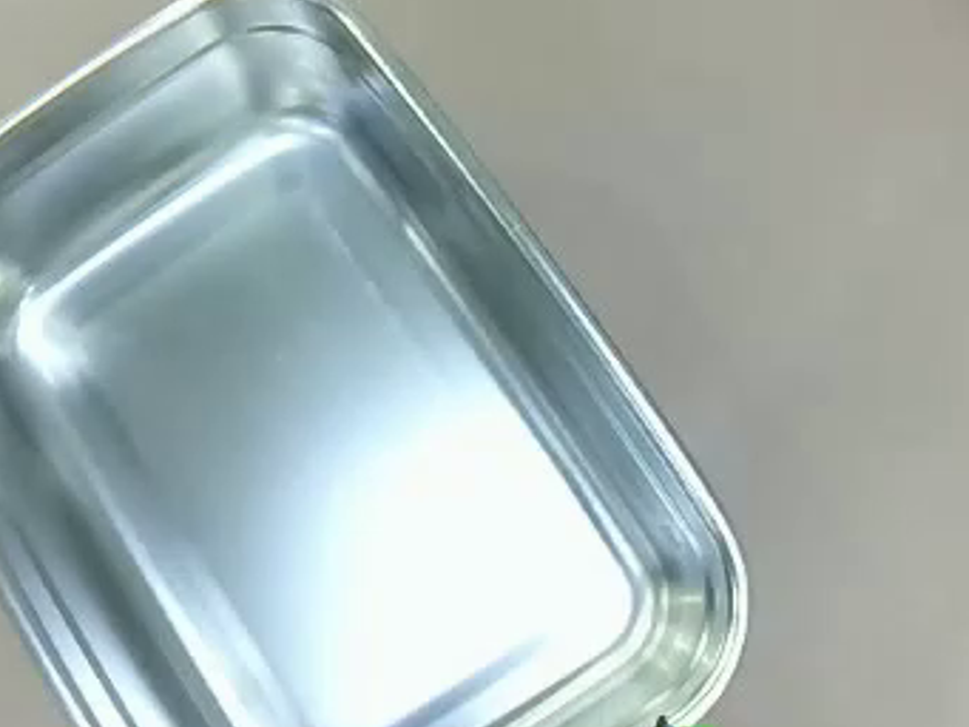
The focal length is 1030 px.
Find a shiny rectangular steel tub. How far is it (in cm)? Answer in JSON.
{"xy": [359, 563], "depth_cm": 24.6}
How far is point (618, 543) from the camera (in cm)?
23.7
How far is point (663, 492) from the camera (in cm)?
20.2
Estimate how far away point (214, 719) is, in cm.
24.4
